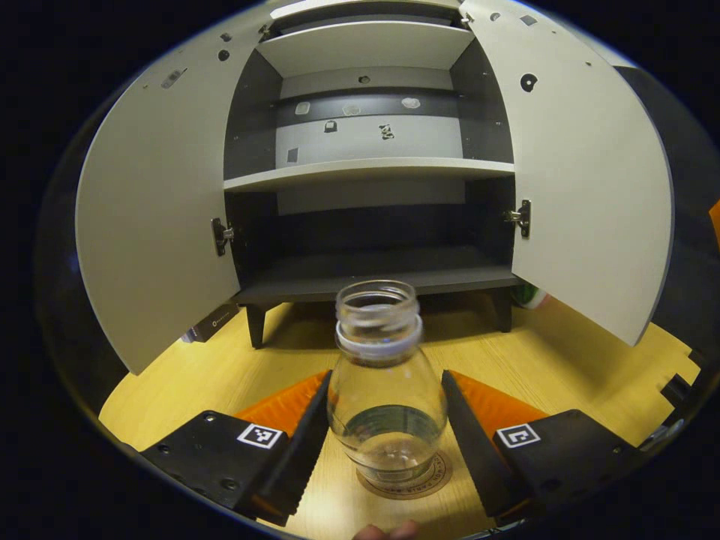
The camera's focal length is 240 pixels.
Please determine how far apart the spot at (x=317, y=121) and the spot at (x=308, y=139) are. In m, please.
About 0.063 meters apart.

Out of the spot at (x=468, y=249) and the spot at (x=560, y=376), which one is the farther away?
The more distant is the spot at (x=468, y=249).

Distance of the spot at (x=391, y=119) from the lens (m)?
Roughly 0.504 meters from the viewpoint.

